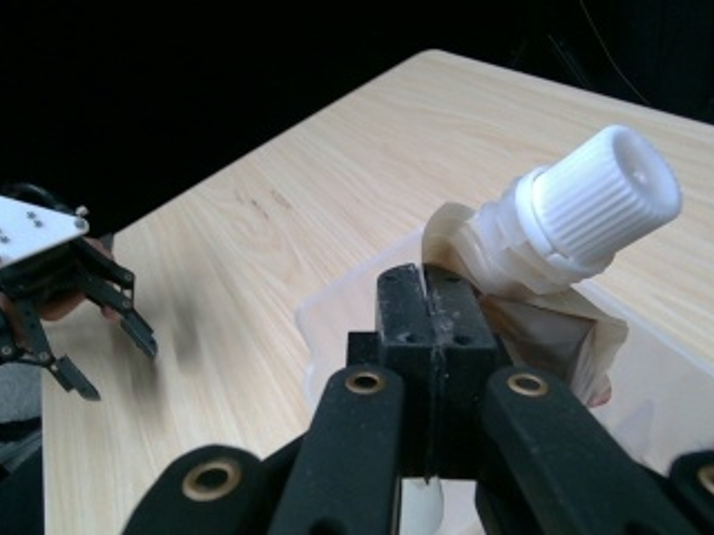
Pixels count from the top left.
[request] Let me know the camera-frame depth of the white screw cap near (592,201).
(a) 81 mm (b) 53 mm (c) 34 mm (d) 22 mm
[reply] (a)
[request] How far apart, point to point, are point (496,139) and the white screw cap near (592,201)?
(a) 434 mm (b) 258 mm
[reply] (a)
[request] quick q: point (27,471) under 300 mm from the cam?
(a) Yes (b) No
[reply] (b)
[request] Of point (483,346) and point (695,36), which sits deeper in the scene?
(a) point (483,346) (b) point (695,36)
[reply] (b)
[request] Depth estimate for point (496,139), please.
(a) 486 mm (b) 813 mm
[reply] (a)
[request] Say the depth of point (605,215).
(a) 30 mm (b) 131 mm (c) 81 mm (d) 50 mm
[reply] (c)
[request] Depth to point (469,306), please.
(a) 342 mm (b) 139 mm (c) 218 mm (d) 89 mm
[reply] (d)
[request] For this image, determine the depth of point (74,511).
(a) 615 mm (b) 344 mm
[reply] (b)
